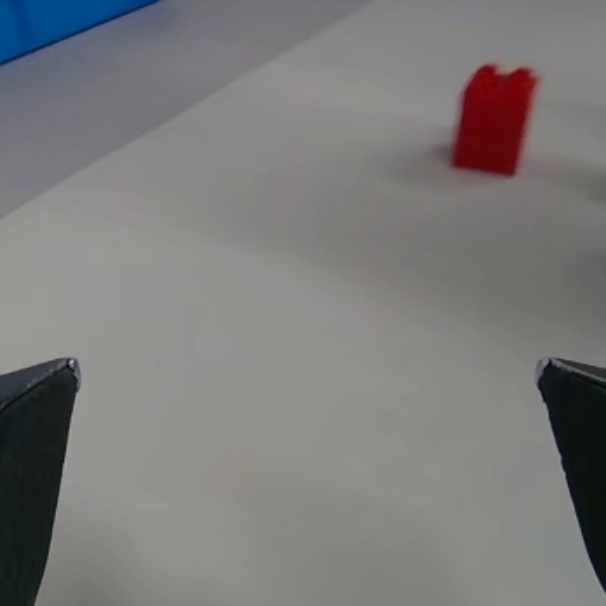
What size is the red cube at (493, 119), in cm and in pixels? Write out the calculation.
Real size ≈ 4.7 cm
Edge pixels: (485, 173), (502, 69)
Apparent size = √((502 − 485)² + (173 − 69)²) = 105 px
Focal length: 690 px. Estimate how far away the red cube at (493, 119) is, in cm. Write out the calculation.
Distance from the camera = focal length × real size / apparent size = 690 × 4.7 / 105 = 30.9 cm
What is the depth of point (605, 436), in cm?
8.6
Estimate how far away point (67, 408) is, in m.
0.098
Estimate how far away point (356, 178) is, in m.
0.330
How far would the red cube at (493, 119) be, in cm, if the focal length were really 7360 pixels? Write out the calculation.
Distance from the camera = focal length × real size / apparent size = 7360 × 4.7 / 105 = 329.4 cm
